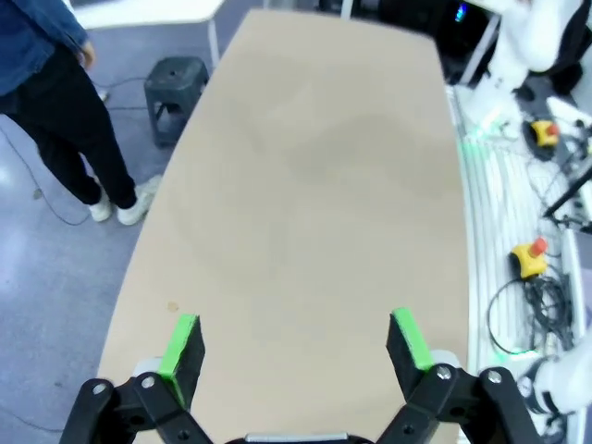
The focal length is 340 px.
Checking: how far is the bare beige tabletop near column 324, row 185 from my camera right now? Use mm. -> 624 millimetres
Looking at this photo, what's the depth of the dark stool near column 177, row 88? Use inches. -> 54.5 inches
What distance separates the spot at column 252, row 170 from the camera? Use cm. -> 63.1 centimetres
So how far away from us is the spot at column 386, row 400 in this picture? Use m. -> 0.458 metres
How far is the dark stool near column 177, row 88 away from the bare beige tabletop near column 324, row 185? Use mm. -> 1117 millimetres
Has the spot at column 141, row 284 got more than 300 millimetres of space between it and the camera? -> yes
